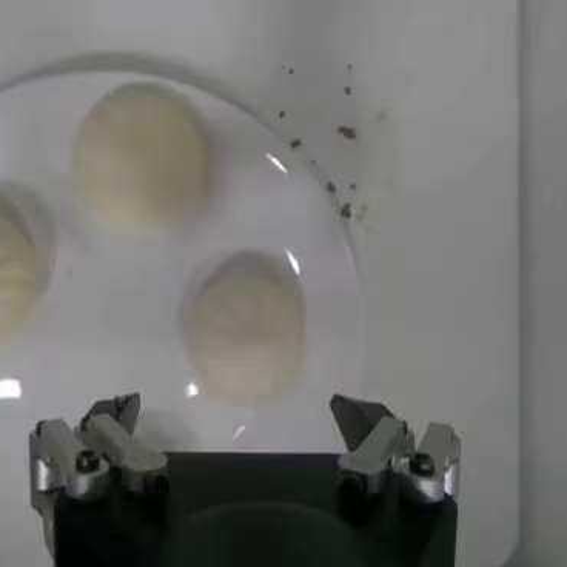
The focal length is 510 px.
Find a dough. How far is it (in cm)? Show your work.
Pixel: (140, 144)
Endpoints: (140, 83), (140, 230)
Size in the image = 230 - 83 = 147 px
True size ~ 8.7 cm
Depth = focal length * true size / size in the image = 510 * 8.7 / 147 = 30.2 cm
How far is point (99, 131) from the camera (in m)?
0.300
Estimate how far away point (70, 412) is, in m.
0.316
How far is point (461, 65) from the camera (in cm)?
37.3
